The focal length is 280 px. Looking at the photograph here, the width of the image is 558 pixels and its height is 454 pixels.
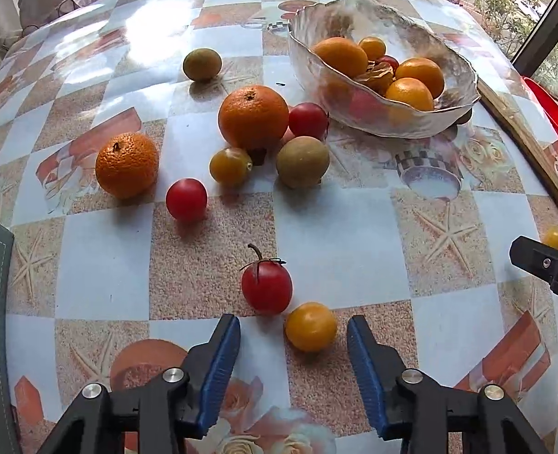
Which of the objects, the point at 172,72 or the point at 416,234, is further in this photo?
the point at 172,72

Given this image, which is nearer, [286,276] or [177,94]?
[286,276]

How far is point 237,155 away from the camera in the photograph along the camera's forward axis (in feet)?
0.447

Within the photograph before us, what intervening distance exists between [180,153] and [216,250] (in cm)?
6.6

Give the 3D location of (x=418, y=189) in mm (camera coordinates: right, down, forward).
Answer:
(83, -24, 155)

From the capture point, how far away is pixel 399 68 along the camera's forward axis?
163 millimetres

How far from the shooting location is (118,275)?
13.1cm

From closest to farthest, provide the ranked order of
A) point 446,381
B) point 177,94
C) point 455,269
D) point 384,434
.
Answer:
point 384,434 → point 446,381 → point 455,269 → point 177,94

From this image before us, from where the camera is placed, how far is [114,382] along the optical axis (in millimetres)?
109

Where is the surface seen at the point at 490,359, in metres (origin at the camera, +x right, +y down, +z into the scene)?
(0.122, 0.074, 0.116)

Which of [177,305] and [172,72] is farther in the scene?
[172,72]

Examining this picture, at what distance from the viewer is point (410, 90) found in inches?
5.62

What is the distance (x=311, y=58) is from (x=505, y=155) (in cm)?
17.7

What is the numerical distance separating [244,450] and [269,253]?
9.8cm

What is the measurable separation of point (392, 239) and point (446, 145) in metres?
0.092

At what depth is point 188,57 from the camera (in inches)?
6.54

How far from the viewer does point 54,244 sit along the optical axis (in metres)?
0.135

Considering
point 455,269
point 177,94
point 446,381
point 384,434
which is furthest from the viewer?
point 177,94

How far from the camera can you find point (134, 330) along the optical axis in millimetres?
120

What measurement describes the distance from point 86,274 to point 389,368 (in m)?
0.153

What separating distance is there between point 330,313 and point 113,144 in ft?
0.444

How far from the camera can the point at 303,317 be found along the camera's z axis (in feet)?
0.367

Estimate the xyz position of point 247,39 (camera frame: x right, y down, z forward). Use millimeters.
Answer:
(-29, -163, 207)
